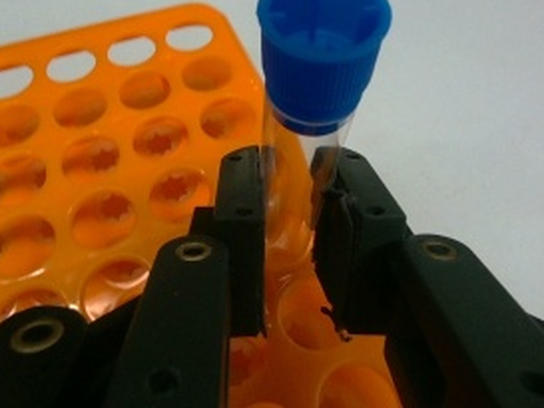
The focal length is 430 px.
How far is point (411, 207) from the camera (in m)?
0.18
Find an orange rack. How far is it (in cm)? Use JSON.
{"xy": [56, 170], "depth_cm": 13.4}
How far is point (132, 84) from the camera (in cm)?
15.6
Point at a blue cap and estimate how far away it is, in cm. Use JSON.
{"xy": [321, 58], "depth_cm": 4.8}
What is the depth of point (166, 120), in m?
0.14
